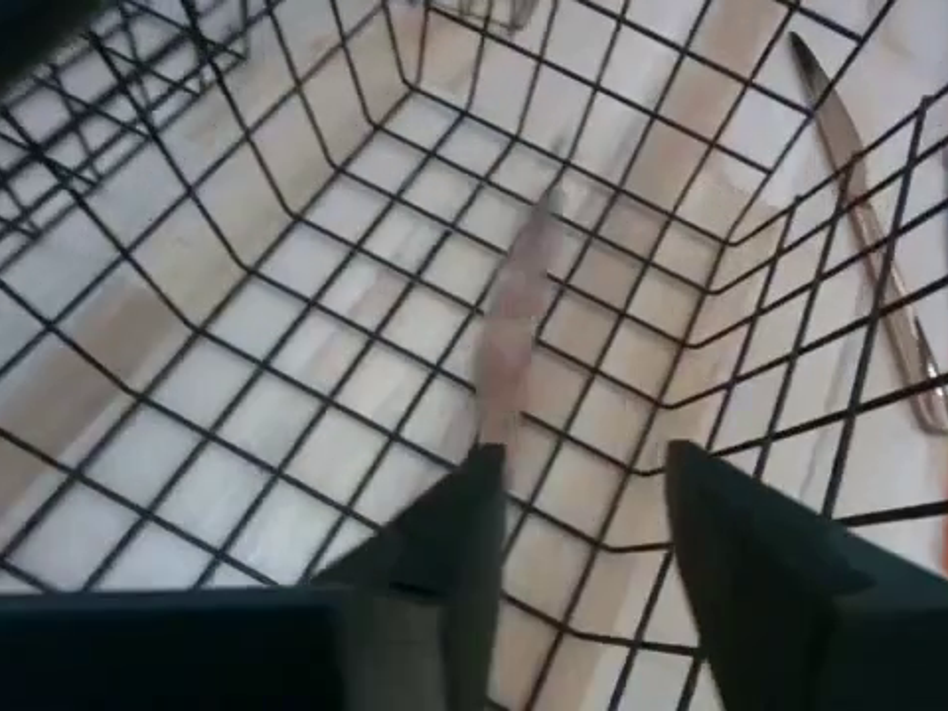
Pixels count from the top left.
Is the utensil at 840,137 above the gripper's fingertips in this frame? yes
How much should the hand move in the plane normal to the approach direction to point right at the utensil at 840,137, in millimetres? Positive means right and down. (+142, -53)
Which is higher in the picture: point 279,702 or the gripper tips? the gripper tips
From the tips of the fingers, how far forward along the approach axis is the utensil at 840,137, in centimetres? 24.3
